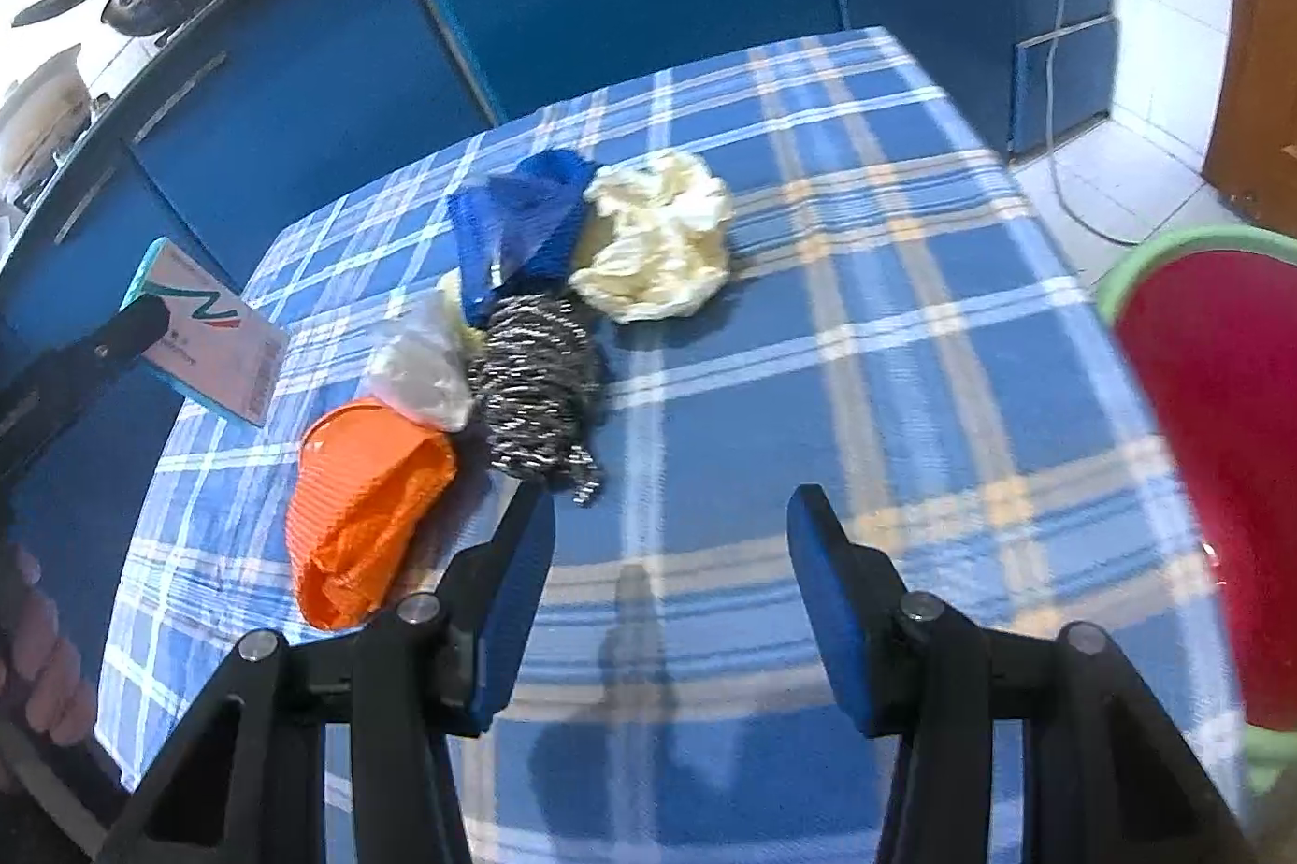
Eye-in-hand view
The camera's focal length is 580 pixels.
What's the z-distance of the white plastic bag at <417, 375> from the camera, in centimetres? 16.7
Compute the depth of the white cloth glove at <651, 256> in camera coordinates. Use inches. 7.8
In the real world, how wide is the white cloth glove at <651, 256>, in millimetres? 53
